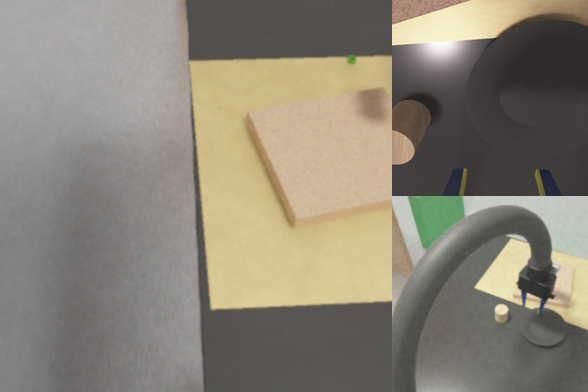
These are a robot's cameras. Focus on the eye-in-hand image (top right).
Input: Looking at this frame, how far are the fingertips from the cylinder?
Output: 9.0 cm
